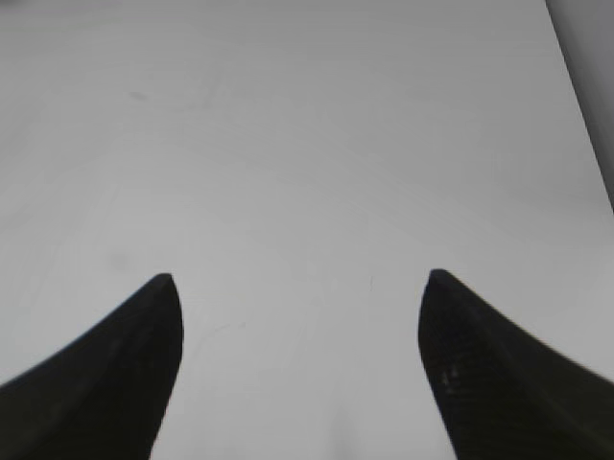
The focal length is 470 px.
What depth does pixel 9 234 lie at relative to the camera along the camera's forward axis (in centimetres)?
34.6

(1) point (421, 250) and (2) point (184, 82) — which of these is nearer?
(1) point (421, 250)

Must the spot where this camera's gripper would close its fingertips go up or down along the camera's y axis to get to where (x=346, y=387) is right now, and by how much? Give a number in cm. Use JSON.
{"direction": "down", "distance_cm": 9.1}

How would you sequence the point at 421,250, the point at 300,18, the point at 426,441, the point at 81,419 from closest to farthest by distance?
the point at 81,419 → the point at 426,441 → the point at 421,250 → the point at 300,18

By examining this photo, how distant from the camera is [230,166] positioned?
38.6 cm

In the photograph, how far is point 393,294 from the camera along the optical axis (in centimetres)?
34.6

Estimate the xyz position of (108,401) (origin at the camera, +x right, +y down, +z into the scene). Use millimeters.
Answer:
(-33, 31, 78)

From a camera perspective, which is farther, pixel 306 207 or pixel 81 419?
pixel 306 207

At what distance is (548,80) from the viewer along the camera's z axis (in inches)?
17.87

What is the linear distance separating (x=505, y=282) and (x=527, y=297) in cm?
1.8

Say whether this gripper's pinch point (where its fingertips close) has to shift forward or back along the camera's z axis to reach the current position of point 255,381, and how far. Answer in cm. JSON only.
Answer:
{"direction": "forward", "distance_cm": 19.1}

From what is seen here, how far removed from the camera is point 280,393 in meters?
0.310

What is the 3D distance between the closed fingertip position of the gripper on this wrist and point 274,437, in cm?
21.2

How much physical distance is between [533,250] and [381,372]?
158mm

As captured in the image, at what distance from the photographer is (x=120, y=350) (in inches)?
3.29

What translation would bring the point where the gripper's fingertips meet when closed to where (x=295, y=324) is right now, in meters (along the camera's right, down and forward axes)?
(-0.009, 0.053, 0.210)

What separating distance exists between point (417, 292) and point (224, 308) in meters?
0.142

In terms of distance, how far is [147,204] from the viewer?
36.5 centimetres

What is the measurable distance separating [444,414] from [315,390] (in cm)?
21.9

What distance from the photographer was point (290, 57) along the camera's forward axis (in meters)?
0.445

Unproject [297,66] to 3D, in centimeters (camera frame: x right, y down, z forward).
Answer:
(-1.1, -13.6, 44.0)

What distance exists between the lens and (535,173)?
1.327 feet

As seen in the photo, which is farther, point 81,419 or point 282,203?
point 282,203

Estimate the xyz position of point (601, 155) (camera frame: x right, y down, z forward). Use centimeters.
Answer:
(27.6, -5.4, 44.9)

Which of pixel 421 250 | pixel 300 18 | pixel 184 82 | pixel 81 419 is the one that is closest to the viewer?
pixel 81 419

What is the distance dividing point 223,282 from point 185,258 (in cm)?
3.4
